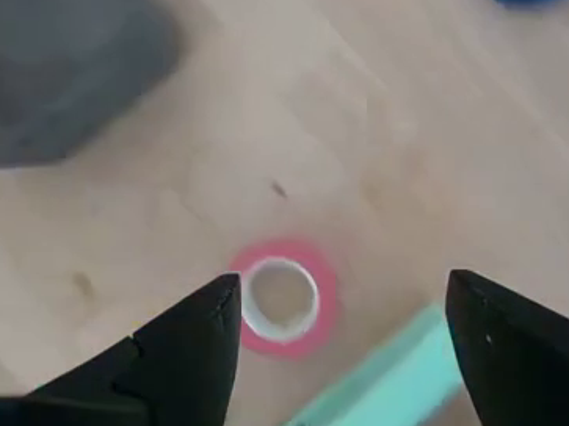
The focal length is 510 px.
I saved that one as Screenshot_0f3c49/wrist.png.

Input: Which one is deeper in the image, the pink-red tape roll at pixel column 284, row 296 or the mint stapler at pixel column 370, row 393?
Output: The pink-red tape roll is the more distant one.
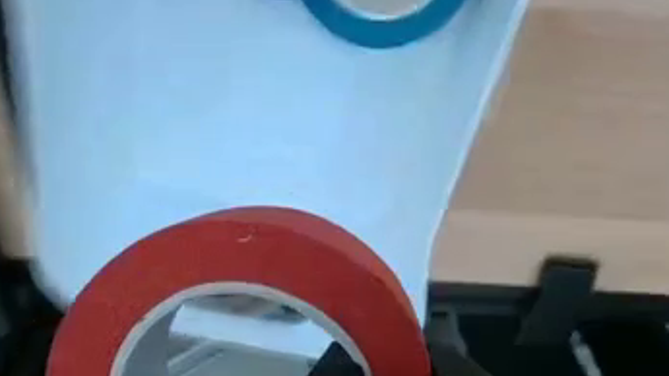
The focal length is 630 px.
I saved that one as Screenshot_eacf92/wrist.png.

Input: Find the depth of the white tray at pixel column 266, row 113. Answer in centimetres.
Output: The depth is 24.9 centimetres.
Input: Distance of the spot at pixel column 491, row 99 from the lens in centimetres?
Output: The spot at pixel column 491, row 99 sits about 27.5 centimetres away.
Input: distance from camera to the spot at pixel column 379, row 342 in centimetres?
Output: Maybe 9.2 centimetres.
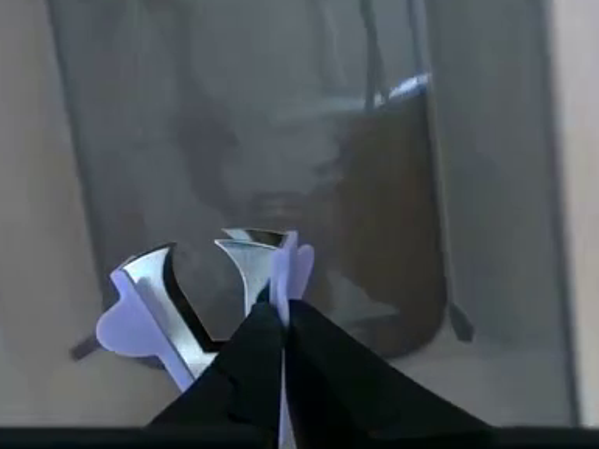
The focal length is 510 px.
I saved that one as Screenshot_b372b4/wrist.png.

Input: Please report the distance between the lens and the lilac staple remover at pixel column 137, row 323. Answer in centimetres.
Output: Depth: 12.9 centimetres.
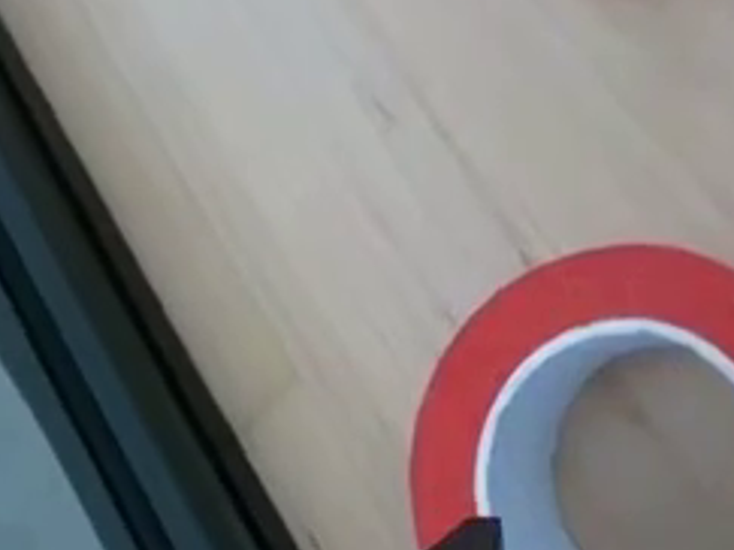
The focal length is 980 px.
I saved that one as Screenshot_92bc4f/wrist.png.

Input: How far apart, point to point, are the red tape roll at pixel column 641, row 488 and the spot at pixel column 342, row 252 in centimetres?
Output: Looks like 6.5 centimetres.
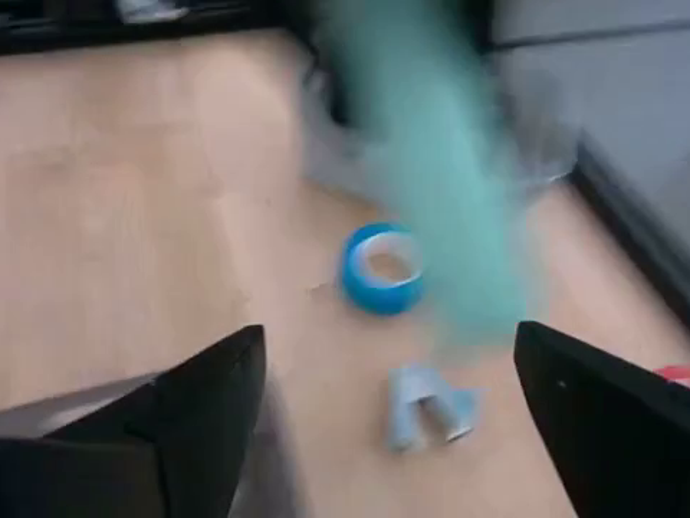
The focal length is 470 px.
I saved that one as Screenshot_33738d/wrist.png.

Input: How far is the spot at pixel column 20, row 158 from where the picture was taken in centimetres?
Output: Depth: 35.8 centimetres.
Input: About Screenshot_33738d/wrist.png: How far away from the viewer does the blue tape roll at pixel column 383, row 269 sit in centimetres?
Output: Depth: 34.4 centimetres.
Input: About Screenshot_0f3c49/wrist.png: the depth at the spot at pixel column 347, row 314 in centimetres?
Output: About 28.5 centimetres.
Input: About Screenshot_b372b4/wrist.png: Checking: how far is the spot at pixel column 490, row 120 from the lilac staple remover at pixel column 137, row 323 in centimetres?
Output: I'd say 11.8 centimetres.
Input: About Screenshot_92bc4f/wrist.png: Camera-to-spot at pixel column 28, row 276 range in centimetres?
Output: It's roughly 18.9 centimetres from the lens.
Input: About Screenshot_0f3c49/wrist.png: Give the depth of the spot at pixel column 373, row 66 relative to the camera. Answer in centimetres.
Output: Its depth is about 27.9 centimetres.
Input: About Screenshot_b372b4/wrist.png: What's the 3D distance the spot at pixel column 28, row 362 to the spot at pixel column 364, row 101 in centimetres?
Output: Roughly 16.5 centimetres in a straight line.
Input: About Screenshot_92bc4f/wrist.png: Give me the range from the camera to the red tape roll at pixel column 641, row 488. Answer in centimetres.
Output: About 13.7 centimetres from the camera.
